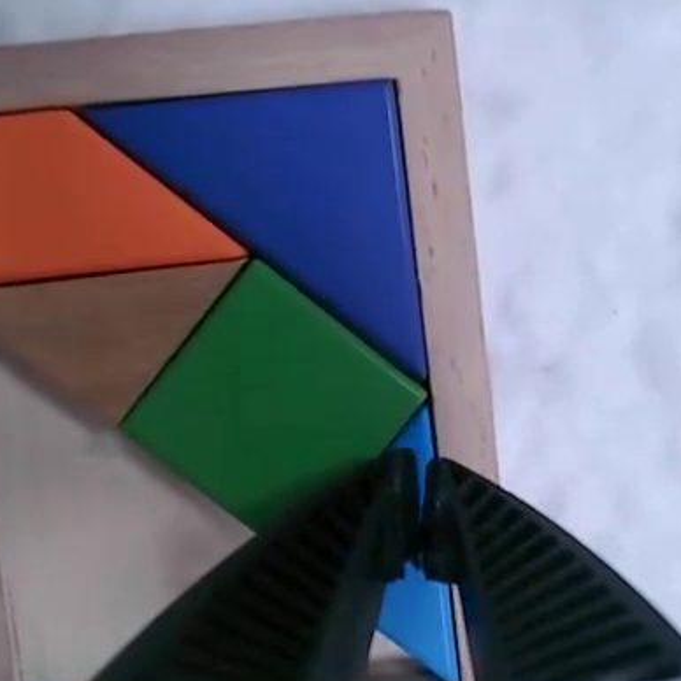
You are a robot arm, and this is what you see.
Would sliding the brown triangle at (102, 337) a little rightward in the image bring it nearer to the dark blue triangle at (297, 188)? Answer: yes
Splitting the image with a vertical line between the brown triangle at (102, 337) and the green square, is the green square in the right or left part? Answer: right
